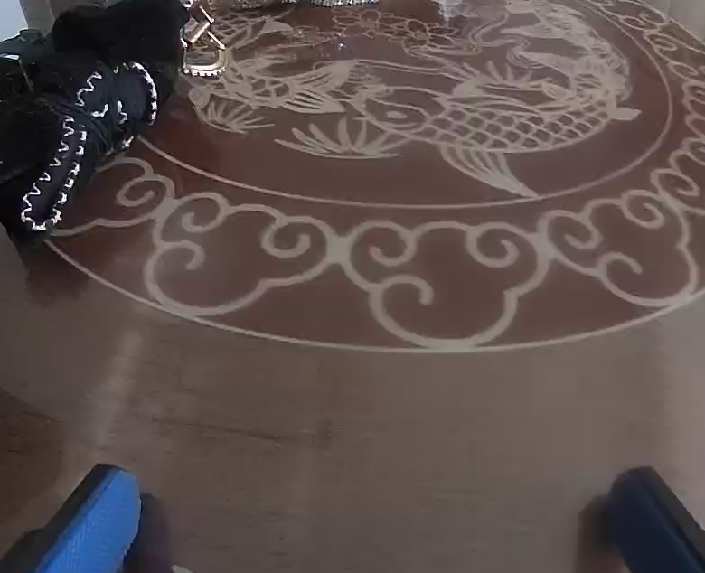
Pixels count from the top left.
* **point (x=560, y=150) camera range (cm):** 18
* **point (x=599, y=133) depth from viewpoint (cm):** 19
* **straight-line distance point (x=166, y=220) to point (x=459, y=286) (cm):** 9
